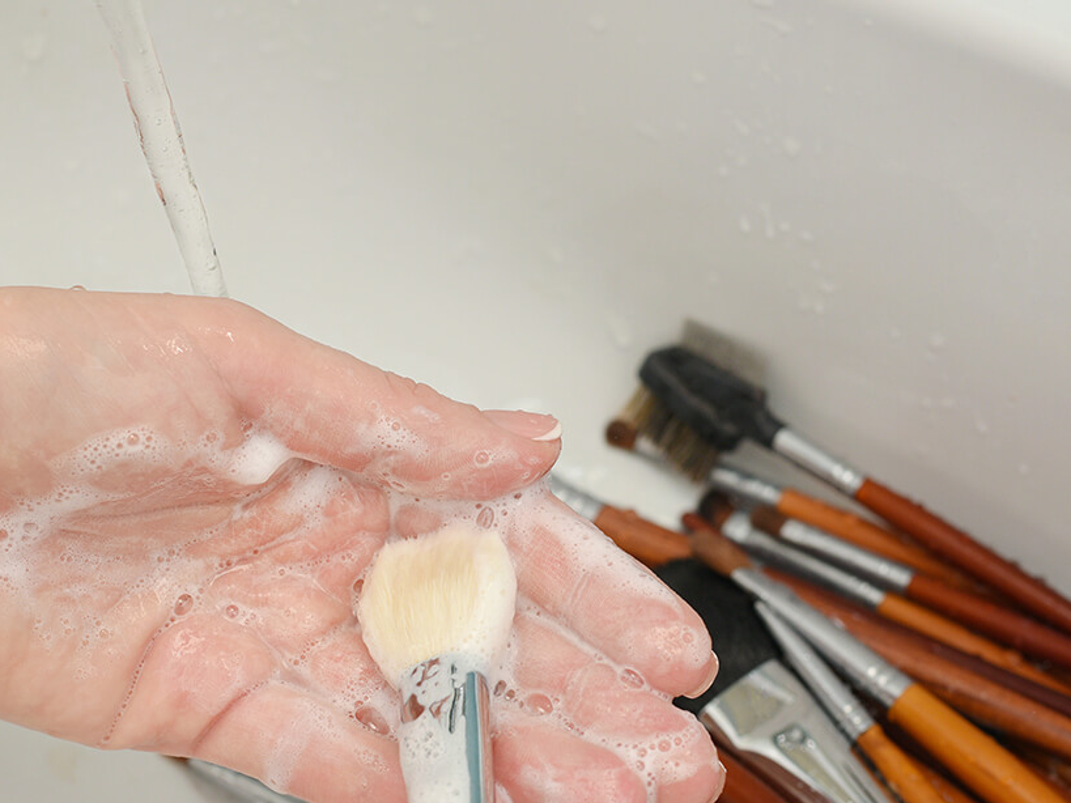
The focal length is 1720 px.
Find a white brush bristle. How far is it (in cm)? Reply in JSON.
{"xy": [438, 600], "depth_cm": 31.0}
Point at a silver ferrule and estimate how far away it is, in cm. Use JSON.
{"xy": [471, 776], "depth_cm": 28.9}
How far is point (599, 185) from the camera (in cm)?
44.7
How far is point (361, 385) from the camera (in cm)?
31.5
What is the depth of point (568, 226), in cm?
46.4
